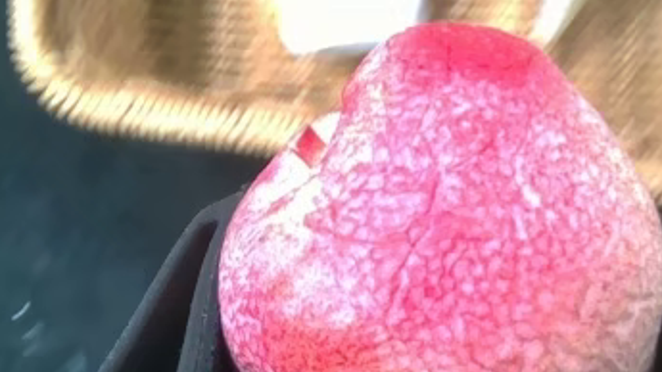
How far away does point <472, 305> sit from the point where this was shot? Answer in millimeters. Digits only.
71
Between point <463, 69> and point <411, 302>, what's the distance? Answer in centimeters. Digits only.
3.4
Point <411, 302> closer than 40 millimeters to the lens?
No.
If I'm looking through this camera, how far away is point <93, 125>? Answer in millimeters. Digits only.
262
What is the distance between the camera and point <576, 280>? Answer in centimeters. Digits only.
7.3
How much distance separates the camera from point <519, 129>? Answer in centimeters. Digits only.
7.9
